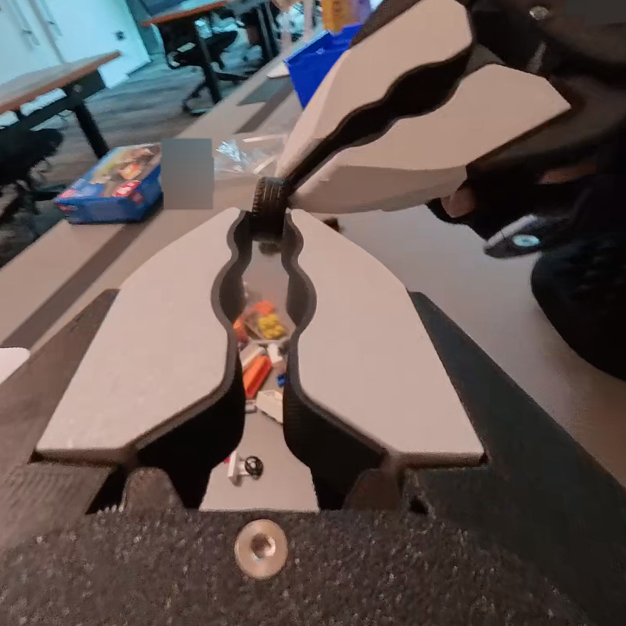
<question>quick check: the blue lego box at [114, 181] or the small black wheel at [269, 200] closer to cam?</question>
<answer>small black wheel</answer>
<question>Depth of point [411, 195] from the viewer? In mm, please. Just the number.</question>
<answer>139</answer>
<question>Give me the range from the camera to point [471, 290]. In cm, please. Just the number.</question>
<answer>35</answer>
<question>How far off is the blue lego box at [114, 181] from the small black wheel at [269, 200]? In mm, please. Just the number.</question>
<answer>534</answer>
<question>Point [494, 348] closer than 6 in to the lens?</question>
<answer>no</answer>
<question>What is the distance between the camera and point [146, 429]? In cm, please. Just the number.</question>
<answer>7</answer>
